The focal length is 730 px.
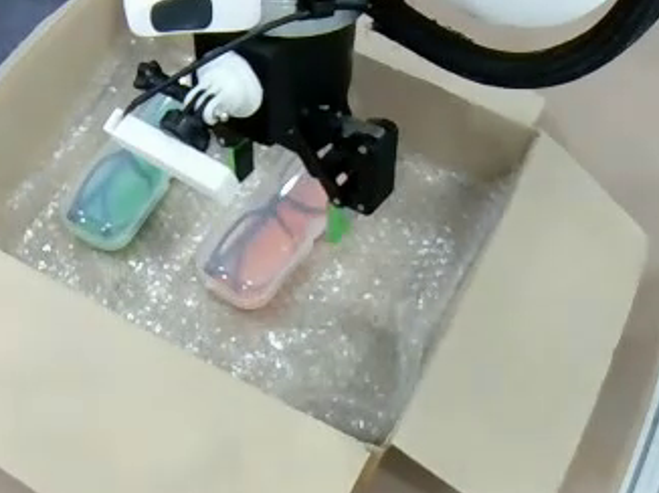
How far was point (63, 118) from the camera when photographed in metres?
0.569

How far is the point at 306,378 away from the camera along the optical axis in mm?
497

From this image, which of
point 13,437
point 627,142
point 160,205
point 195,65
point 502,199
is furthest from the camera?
point 627,142

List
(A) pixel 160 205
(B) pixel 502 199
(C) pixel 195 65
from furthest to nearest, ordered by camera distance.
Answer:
(A) pixel 160 205
(B) pixel 502 199
(C) pixel 195 65

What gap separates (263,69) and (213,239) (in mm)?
189

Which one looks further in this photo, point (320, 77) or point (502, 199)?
point (502, 199)

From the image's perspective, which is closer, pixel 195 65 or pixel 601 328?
pixel 195 65

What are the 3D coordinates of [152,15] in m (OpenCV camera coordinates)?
(-0.091, -0.123, 0.364)

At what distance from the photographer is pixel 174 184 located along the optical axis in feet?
1.855

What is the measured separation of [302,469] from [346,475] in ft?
0.082

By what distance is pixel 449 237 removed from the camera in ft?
1.789

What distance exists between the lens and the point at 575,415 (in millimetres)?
438

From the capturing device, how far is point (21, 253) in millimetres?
529

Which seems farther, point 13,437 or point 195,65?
point 13,437

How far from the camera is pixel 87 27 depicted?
55.8 centimetres

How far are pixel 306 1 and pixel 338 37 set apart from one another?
0.148 ft

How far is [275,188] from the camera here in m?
0.562

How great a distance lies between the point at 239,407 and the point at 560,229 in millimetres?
238

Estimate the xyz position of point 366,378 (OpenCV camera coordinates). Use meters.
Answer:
(0.026, 0.091, 0.499)

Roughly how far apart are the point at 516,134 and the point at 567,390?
0.185 meters

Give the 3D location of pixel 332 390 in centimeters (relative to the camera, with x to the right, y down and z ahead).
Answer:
(0.2, 9.8, 49.4)

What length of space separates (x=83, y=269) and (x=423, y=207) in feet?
0.859

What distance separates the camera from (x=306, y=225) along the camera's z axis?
538mm
